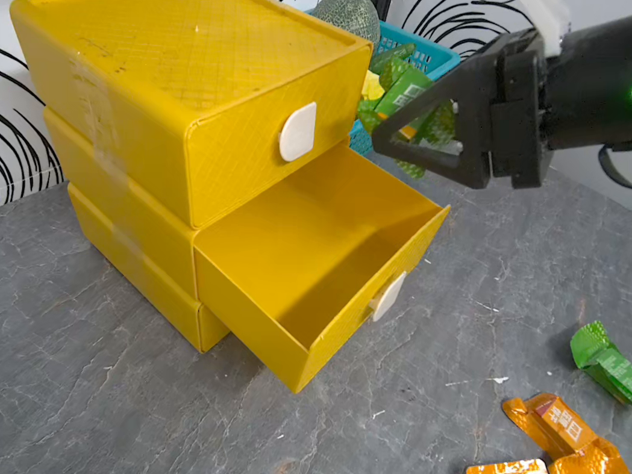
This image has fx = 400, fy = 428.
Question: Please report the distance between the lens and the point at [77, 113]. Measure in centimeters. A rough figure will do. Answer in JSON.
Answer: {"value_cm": 29}

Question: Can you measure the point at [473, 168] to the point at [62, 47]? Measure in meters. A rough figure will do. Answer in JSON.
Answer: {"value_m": 0.27}

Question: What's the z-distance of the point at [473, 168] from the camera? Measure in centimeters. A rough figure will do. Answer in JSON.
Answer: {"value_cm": 25}

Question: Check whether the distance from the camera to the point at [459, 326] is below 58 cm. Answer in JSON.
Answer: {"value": true}

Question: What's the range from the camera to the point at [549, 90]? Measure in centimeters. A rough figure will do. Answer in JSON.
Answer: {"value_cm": 23}

